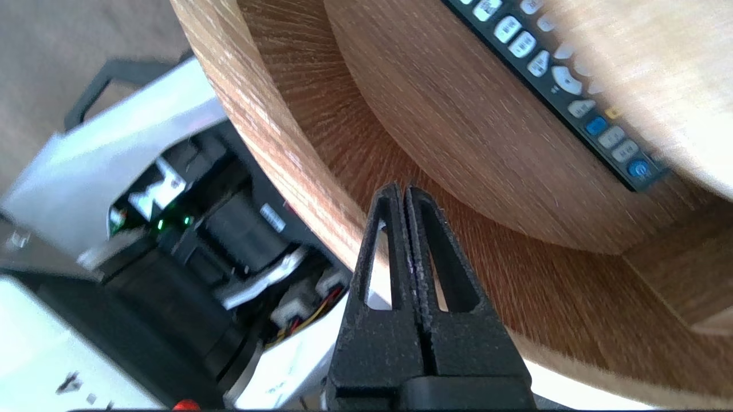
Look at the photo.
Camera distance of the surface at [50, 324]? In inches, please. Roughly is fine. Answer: 9
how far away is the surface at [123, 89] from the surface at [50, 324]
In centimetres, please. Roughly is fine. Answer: 41
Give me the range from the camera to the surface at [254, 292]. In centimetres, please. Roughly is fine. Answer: 61
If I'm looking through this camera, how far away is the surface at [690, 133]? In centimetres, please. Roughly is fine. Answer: 10
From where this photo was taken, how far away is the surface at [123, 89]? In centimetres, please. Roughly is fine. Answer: 52
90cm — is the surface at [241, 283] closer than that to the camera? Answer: yes
